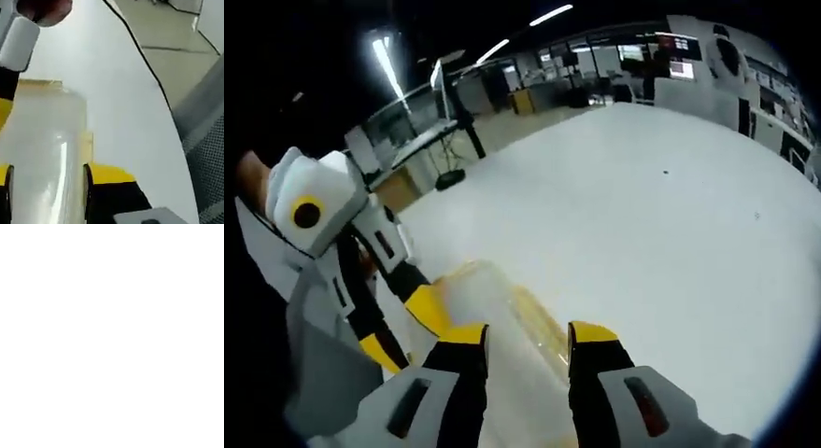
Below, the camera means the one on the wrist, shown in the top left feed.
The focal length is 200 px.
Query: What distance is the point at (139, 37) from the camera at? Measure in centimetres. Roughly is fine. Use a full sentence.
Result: Looking through the camera, the point at (139, 37) is about 226 centimetres away.
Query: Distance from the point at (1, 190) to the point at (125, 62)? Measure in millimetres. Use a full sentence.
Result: The distance from the point at (125, 62) to the point at (1, 190) is 331 millimetres.
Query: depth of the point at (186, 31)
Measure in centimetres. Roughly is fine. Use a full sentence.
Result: The point at (186, 31) sits 264 centimetres from the camera.
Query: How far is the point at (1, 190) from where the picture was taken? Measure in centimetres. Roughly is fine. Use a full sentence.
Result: The camera sees the point at (1, 190) at a depth of 8 centimetres.
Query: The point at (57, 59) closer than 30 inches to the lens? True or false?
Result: true
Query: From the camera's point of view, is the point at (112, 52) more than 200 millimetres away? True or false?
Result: true
